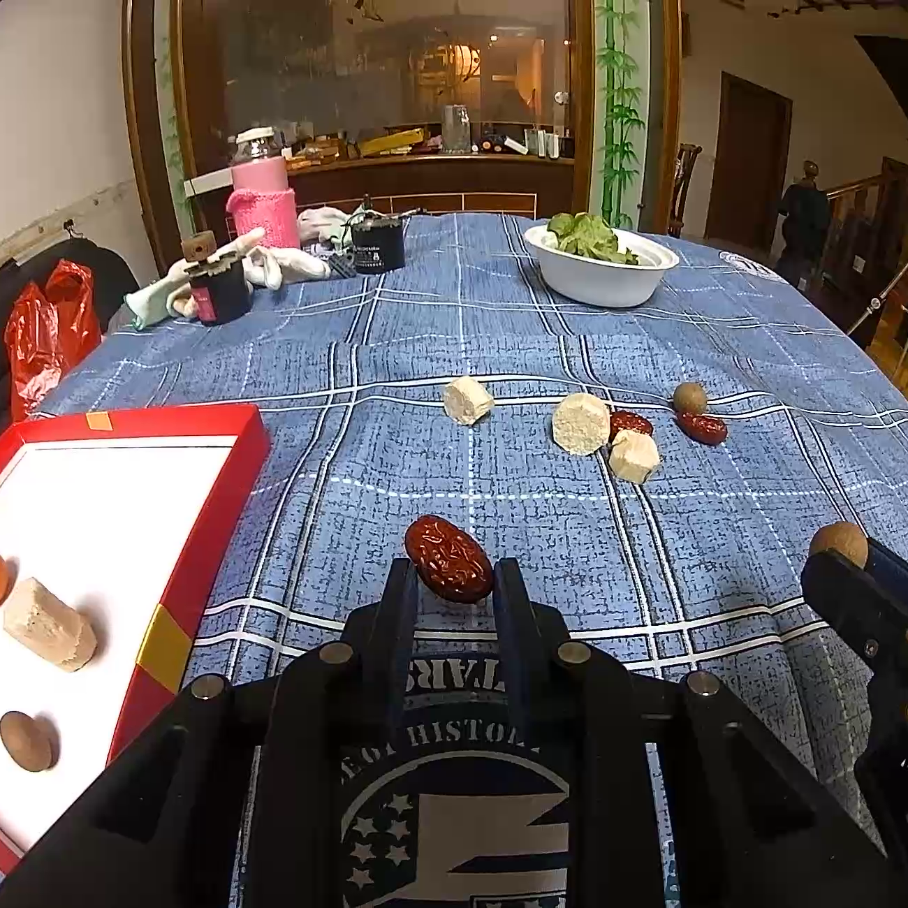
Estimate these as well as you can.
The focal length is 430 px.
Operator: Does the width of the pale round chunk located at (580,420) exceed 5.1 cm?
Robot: no
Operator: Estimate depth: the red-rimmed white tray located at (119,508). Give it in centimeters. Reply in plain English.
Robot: Its depth is about 18.5 cm.
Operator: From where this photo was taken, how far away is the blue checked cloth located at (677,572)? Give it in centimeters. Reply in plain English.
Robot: The blue checked cloth located at (677,572) sits about 16.3 cm away.
